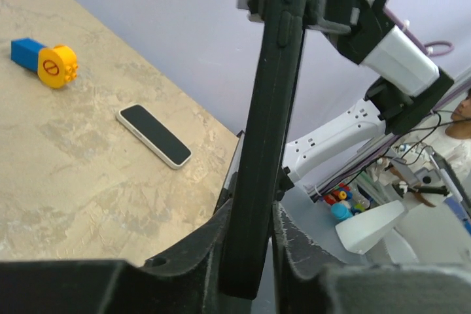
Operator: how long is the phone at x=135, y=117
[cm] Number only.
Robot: 15.3
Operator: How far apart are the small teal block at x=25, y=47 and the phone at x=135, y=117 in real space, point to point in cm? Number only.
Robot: 18.3
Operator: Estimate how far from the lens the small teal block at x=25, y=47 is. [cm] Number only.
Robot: 41.8
